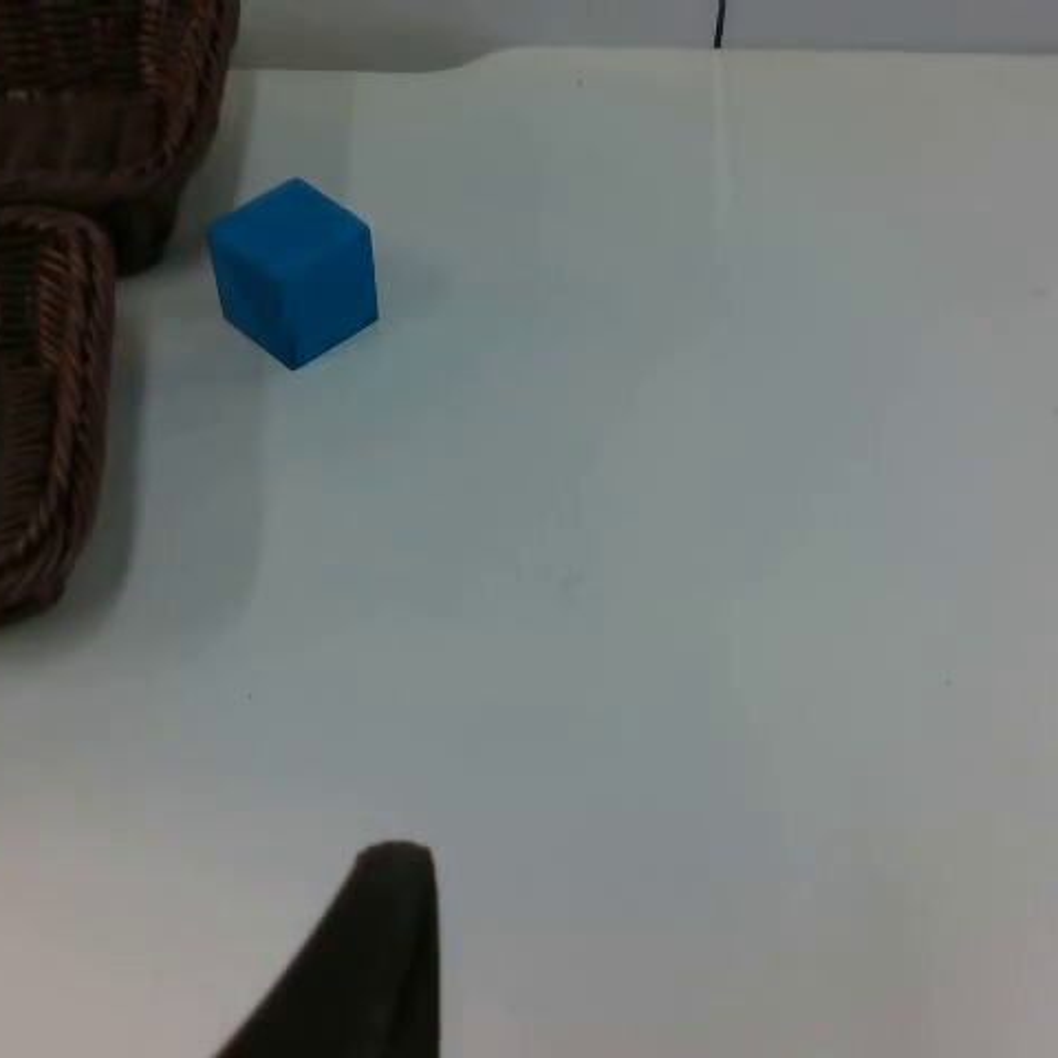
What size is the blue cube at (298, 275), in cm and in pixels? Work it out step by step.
True span ≈ 6.9 cm
Edges: (254, 197), (338, 344)
Apparent span = sqrt((338 - 254)^2 + (344 - 197)^2) = 169 px
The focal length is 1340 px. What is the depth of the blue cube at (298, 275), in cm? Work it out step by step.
Depth = focal length * true span / apparent span = 1340 * 6.9 / 169 = 54.7 cm
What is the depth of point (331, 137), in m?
0.680
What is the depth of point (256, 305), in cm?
55.8
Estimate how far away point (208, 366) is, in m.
0.572
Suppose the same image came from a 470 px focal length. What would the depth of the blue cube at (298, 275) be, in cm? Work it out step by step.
Depth = focal length * true span / apparent span = 470 * 6.9 / 169 = 19.2 cm
